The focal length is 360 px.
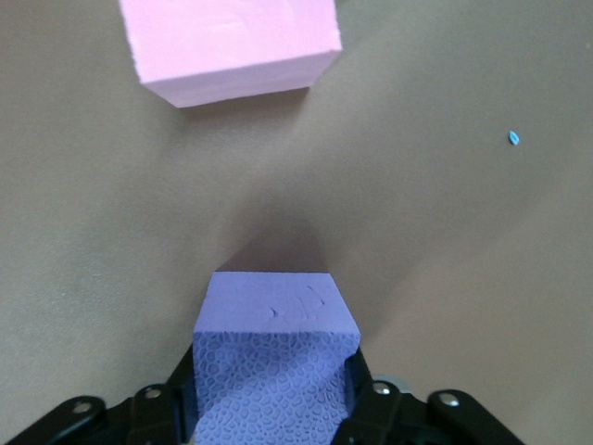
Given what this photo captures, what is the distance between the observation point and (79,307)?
174mm

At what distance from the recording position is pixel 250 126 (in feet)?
0.547

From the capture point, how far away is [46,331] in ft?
0.573

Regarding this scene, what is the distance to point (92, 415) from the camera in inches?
4.00

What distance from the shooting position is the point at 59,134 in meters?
0.158

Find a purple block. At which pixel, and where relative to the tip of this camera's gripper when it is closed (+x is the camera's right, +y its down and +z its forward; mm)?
[273,357], offset (2, -11, -33)

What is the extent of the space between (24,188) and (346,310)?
0.153 metres

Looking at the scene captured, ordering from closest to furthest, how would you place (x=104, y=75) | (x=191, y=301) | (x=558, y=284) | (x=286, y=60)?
(x=286, y=60) < (x=104, y=75) < (x=191, y=301) < (x=558, y=284)

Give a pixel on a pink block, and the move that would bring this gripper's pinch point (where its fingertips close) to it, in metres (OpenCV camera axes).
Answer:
(232, 42), offset (-0.009, -0.114, -0.057)

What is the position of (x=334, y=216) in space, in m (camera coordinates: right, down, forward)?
(0.018, -0.004, 0.180)

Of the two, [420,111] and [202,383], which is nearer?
[202,383]

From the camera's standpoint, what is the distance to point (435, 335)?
20.1 cm

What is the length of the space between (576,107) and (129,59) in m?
0.220

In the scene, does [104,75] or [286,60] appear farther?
[104,75]

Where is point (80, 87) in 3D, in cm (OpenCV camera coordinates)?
(-9.5, -5.9, 15.5)

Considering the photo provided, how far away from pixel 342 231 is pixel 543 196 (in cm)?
11.2

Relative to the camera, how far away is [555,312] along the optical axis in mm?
208

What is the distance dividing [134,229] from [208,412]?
0.293 ft

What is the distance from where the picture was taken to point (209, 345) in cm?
12.6
